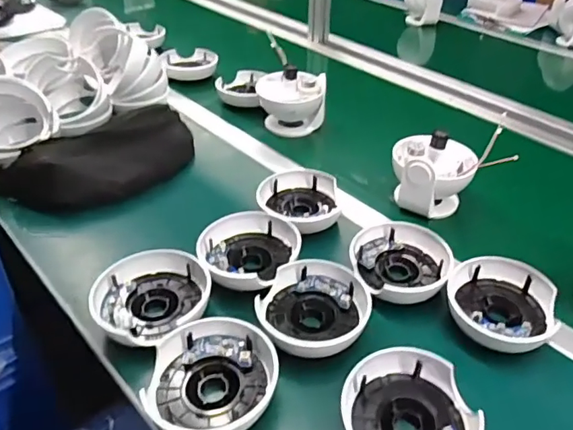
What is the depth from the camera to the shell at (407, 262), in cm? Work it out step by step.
Opposite edges: (350, 261), (454, 261)
True size parallel to the image plane ≈ 12.5 cm
Size in pixels = 454 - 350 = 104 px
Focal length ≈ 500 px
Depth = focal length · true size / size in pixels = 500 · 12.5 / 104 = 60.1 cm
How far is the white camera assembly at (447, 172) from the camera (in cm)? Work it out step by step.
Opposite edges: (393, 190), (518, 159)
True size parallel to the image plane ≈ 18.2 cm
Size in pixels = √((518 - 393)² + (190 - 159)²) = 129 px
Depth = focal length · true size / size in pixels = 500 · 18.2 / 129 = 70.5 cm
